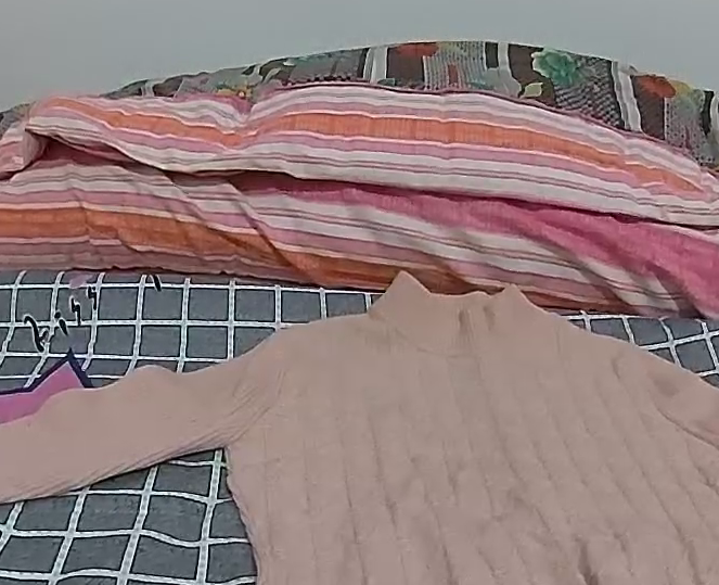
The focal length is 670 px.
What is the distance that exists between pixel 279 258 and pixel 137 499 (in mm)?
320

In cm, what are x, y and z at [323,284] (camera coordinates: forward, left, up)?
(67.6, 3.6, 0.8)

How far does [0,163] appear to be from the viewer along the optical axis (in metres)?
0.706

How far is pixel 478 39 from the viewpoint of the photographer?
0.848m

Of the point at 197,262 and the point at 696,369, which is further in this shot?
the point at 197,262

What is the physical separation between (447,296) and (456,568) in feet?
1.086

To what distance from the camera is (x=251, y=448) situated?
1.457 feet

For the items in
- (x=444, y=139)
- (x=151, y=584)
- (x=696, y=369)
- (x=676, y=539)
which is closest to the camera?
(x=151, y=584)

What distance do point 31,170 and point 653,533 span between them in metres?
0.703

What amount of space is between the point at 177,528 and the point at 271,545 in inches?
2.44

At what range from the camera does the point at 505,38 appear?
83.9cm

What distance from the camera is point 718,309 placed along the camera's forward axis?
63.0cm

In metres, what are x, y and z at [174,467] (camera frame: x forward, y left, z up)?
(0.427, 0.125, -0.117)

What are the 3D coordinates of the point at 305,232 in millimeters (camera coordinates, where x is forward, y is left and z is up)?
(654, 52, 59)

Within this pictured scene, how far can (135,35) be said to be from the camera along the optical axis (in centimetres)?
95.4

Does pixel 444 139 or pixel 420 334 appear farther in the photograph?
pixel 444 139

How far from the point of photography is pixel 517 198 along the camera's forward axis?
2.097ft

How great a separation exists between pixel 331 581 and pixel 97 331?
1.180ft

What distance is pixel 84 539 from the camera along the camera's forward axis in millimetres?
349

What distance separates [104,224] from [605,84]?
0.603 metres

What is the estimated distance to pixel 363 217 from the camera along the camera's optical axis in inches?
25.63

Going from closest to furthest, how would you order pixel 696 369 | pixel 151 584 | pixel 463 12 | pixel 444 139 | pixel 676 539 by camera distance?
1. pixel 151 584
2. pixel 676 539
3. pixel 696 369
4. pixel 444 139
5. pixel 463 12

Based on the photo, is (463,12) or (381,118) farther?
(463,12)
